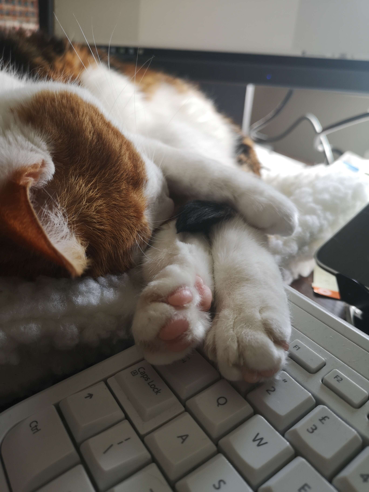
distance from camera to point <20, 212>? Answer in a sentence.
Along the camera's viewing axis, point <20, 212> is 12.6 cm out.
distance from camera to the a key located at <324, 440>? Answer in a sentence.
Along the camera's viewing axis, the a key located at <324, 440> is 12.2 cm out.
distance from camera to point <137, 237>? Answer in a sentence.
Along the camera's viewing axis, point <137, 237> is 17.2 cm out.
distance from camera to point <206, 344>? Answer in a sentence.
Along the camera's viewing axis, point <206, 344> is 14.4 cm out.
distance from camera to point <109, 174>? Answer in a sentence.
Along the camera's viewing axis, point <109, 174> is 16.3 cm out.
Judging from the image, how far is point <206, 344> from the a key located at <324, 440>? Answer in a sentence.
Going straight from point <206, 344> to the a key located at <324, 440> covers 4.3 cm.
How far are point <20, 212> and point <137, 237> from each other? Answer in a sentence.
In the real scene, point <20, 212> and point <137, 237> are separated by 5.4 cm, point to point.
